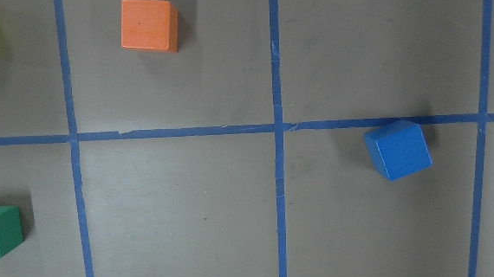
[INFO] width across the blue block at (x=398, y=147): 6.1cm.
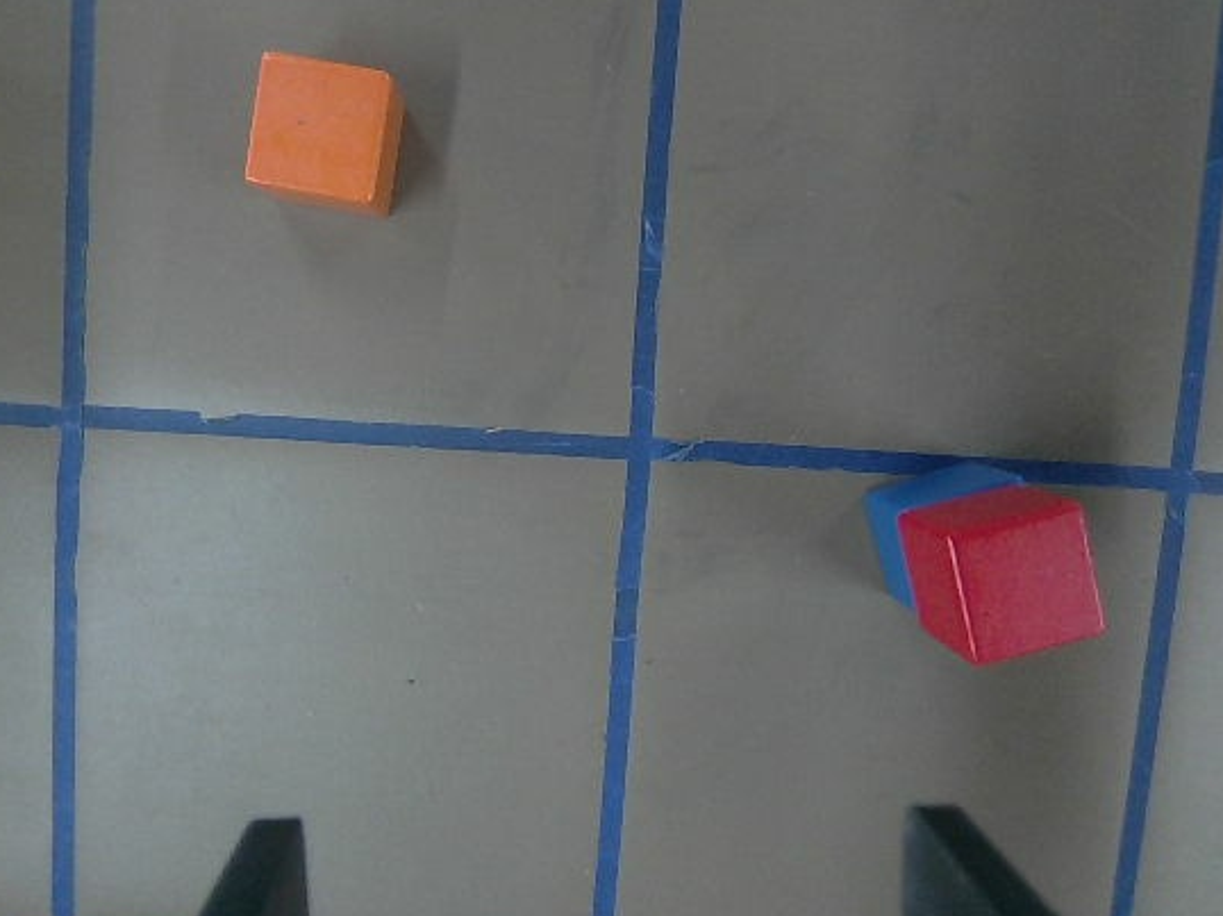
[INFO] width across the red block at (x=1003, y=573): 6.2cm.
